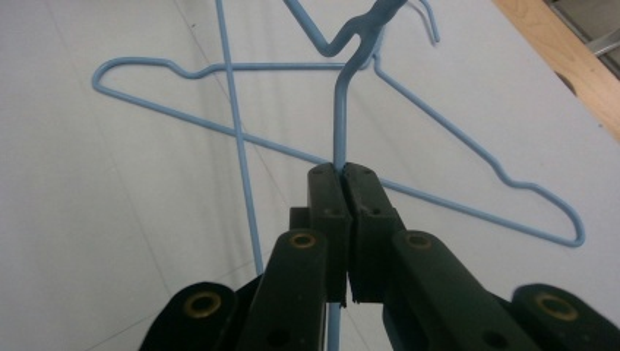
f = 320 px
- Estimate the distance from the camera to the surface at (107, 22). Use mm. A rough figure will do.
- 254 millimeters.
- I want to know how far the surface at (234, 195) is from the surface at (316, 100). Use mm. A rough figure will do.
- 102 millimeters.
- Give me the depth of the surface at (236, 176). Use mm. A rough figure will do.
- 228 millimeters.
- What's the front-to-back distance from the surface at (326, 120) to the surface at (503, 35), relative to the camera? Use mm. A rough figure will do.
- 64 millimeters.
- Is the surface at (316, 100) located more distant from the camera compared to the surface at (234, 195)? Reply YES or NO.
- YES.
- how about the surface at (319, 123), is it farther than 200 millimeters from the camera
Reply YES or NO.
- YES.
